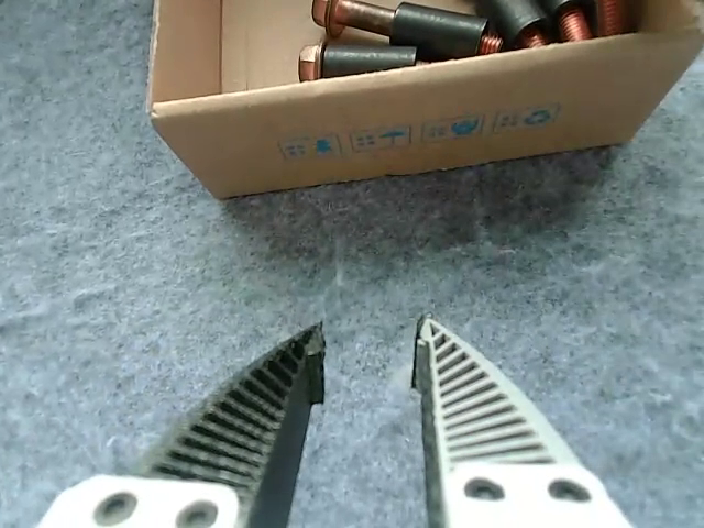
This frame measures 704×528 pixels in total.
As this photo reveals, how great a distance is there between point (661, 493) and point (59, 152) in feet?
0.811

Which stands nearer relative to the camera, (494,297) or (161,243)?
(494,297)

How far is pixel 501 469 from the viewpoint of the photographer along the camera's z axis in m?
0.078

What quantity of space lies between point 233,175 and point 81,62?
0.385 feet

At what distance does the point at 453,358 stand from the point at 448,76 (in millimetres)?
74

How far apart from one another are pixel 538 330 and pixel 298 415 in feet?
0.280

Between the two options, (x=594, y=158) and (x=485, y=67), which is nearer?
(x=485, y=67)

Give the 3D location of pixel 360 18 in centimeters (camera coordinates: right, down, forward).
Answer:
(0.3, -9.5, 19.2)

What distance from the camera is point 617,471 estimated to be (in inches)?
5.51

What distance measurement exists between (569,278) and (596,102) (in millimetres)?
54

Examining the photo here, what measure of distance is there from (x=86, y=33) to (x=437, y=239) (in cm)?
19.4

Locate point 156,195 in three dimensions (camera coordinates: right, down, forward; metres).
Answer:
(-0.077, -0.027, 0.195)

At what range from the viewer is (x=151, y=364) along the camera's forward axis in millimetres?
171

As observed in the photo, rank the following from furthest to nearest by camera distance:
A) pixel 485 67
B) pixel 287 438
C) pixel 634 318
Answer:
pixel 634 318 > pixel 485 67 > pixel 287 438

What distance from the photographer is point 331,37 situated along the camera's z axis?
0.676 ft

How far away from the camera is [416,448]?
0.491 feet

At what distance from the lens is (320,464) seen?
15.2 centimetres

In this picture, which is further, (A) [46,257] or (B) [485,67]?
(A) [46,257]

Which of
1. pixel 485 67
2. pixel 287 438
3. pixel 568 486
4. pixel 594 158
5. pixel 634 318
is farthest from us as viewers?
pixel 594 158

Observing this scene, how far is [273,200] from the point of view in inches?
7.34

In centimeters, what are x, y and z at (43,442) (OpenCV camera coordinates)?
(-10.4, 6.0, 16.7)

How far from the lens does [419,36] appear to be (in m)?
0.184

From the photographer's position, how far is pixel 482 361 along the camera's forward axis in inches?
4.34
